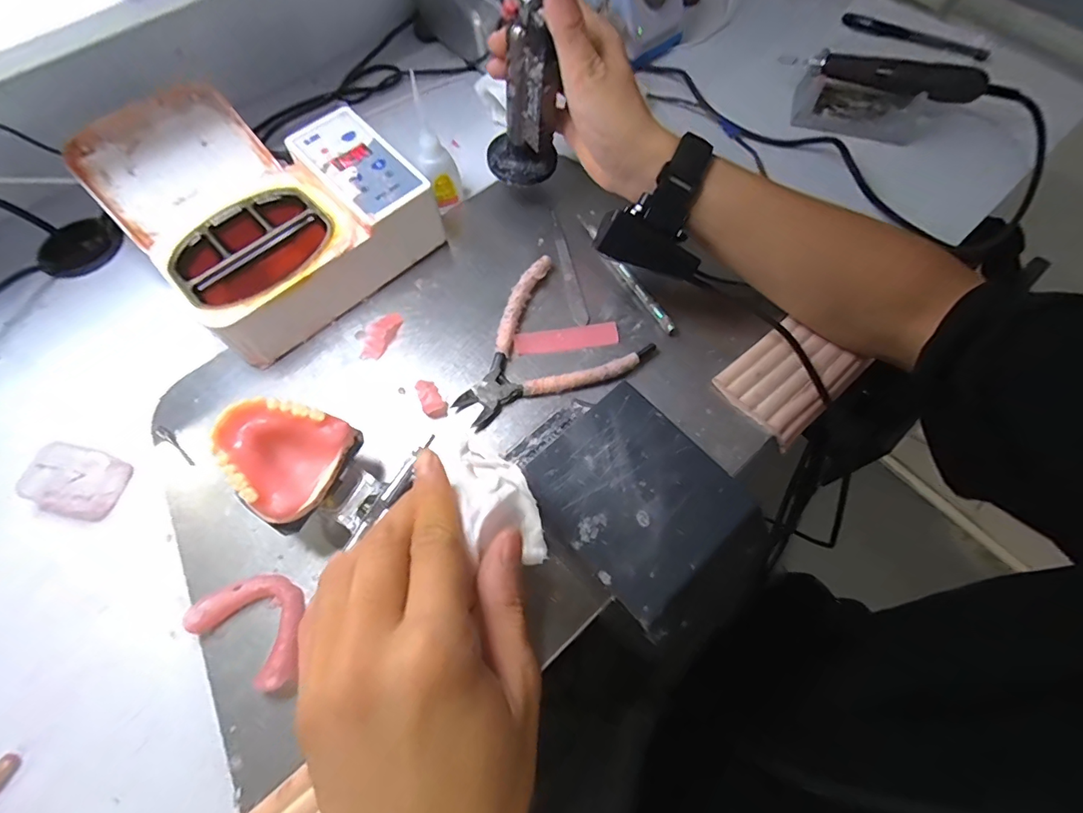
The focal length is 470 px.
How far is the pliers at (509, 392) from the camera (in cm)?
35.4
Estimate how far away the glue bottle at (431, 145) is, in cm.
38.5
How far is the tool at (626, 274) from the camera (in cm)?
38.8
